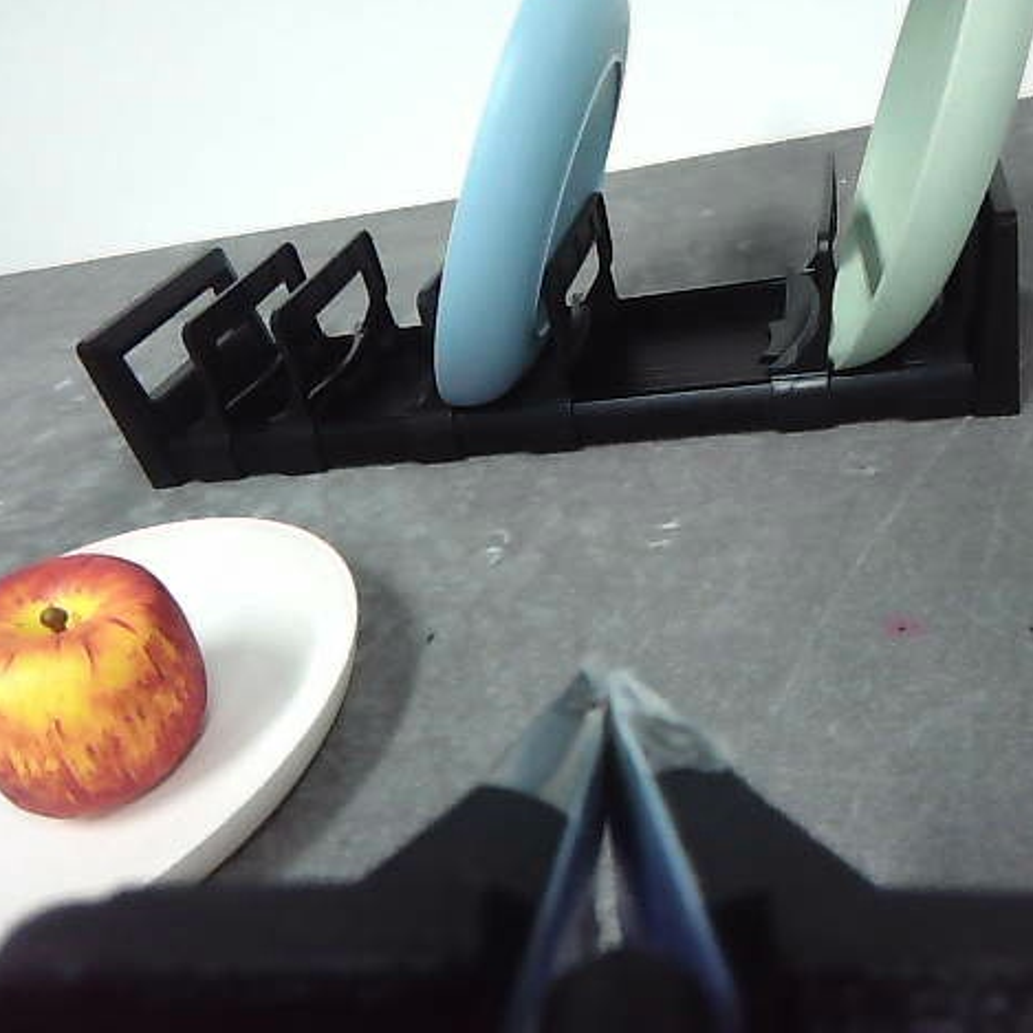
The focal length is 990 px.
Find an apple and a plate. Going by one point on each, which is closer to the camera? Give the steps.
Apple: pixel (71, 670), depth ≈ 27.6 cm
Plate: pixel (267, 597), depth ≈ 37.6 cm
Compare the depths: 27.6 < 37.6
Closer: apple
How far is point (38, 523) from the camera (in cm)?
49.7
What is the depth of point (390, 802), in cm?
29.2
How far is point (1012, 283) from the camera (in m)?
0.36
